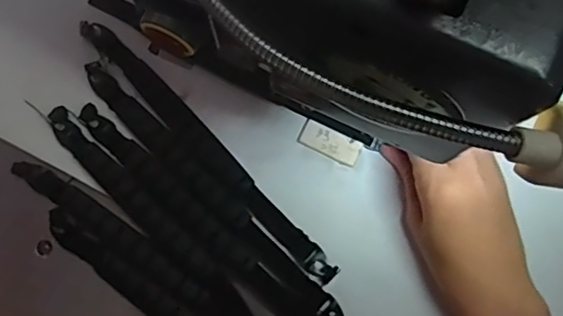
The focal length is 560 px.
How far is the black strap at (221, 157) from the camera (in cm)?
36.1
